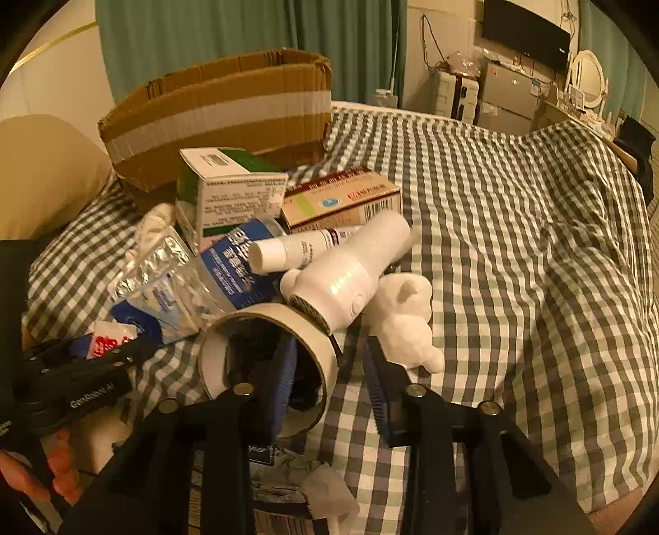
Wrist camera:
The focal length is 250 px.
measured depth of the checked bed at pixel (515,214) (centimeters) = 25.2
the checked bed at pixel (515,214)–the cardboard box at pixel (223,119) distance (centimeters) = 35.9
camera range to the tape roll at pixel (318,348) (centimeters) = 11.5
